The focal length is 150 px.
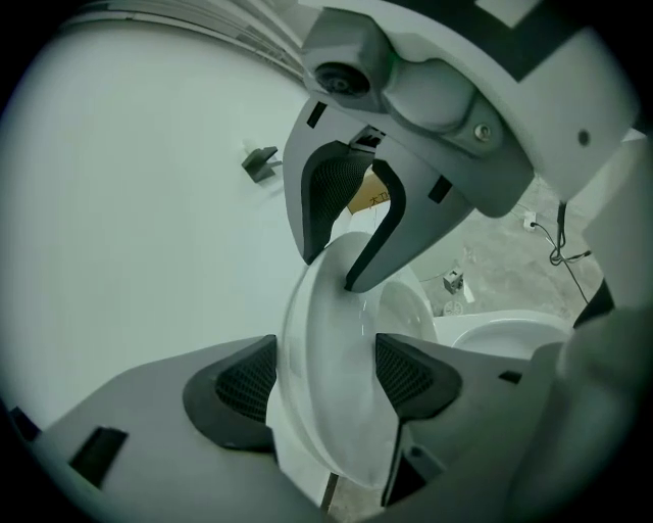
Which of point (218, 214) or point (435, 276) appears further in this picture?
point (435, 276)

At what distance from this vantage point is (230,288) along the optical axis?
38.3 centimetres

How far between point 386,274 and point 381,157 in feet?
0.20

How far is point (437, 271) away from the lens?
0.87 meters

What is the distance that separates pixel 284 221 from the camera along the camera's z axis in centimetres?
65.4

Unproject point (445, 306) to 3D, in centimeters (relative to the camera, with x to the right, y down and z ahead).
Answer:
(59.0, 23.5, 65.0)

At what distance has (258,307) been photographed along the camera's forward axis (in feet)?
1.44

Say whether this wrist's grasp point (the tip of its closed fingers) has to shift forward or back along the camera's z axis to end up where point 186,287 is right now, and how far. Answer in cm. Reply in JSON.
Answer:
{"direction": "forward", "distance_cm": 17.8}

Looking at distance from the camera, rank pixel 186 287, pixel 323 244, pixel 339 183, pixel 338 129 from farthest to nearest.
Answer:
pixel 186 287 > pixel 323 244 > pixel 339 183 > pixel 338 129

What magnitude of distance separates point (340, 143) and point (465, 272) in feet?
3.65

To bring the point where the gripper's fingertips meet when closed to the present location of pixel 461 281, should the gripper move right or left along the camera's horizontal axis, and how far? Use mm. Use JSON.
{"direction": "right", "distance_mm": 496}

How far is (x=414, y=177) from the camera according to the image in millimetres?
53

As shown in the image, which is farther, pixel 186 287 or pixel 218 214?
pixel 218 214

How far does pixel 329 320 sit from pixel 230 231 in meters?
0.47

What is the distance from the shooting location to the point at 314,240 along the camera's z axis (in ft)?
0.38

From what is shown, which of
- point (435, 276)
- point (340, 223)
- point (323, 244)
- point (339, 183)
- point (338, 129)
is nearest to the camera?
point (338, 129)

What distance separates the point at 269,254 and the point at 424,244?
1.768 ft

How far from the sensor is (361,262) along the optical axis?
0.10m

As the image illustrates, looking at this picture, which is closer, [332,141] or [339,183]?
[332,141]

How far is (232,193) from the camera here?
1.519ft

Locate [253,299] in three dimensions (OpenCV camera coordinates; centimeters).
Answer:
(-22.7, 12.0, 43.4)

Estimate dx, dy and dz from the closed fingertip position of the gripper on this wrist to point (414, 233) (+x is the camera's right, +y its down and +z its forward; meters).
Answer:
(0.032, -0.066, -0.045)

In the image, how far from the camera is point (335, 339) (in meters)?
0.09

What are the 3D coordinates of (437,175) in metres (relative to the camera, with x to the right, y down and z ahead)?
(0.042, -0.033, 0.048)

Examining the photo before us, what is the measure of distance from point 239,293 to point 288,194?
0.40 meters

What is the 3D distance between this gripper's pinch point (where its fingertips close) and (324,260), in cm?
5.4

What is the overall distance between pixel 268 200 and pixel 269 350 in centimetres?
64.9
